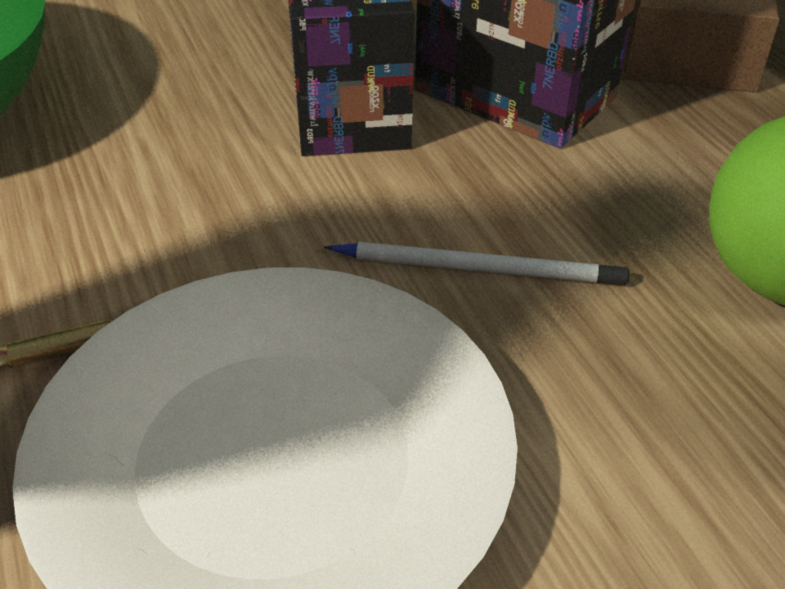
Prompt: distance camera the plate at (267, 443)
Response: 13.8 inches

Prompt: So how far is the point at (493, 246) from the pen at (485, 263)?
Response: 0.8 inches

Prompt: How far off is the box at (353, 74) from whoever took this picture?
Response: 18.0 inches

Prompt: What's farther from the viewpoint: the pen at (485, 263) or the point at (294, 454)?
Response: the pen at (485, 263)

